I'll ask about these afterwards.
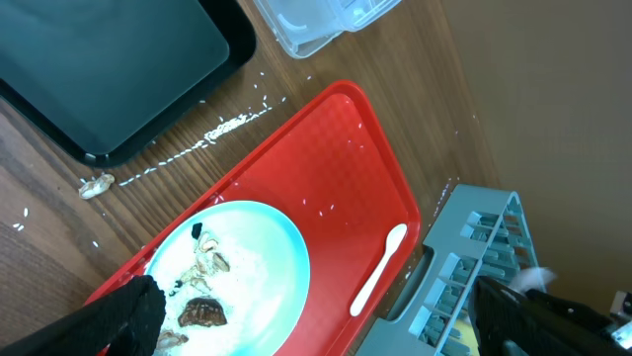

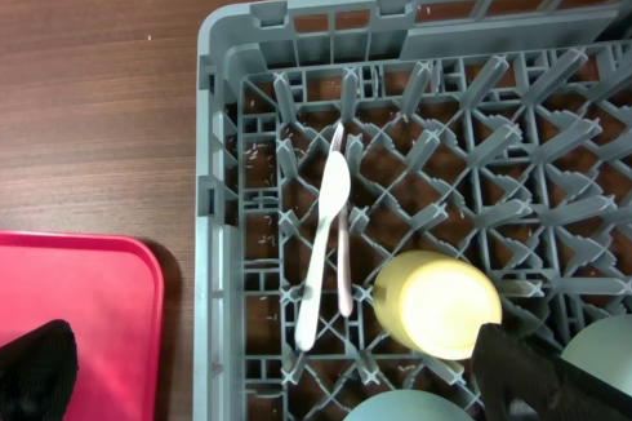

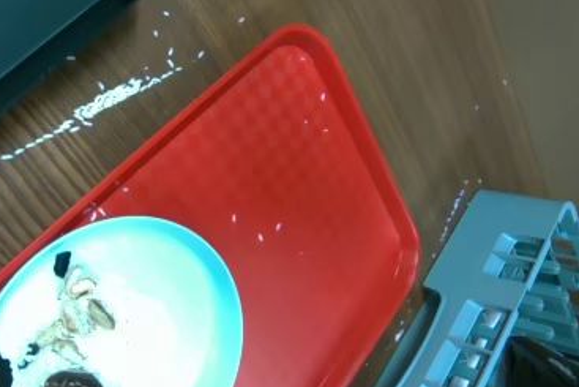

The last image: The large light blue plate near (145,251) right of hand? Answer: no
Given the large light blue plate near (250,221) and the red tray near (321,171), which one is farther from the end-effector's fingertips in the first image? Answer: red tray
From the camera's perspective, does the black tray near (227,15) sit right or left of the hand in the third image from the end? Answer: left
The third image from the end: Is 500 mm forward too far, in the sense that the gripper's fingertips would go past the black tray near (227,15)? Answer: yes
